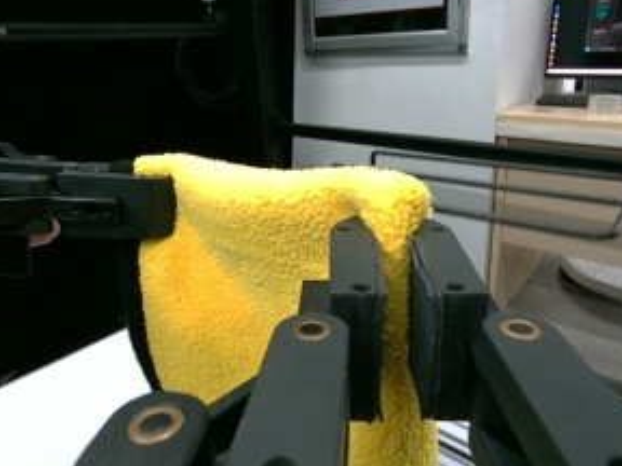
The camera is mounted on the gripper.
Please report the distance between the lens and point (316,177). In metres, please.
Around 0.127 m
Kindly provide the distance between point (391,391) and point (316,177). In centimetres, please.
Around 5.9 cm
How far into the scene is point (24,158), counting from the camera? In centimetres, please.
Around 21.0 cm
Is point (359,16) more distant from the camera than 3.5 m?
No
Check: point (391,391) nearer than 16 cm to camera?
Yes
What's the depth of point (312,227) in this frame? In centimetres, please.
Around 12.7 cm
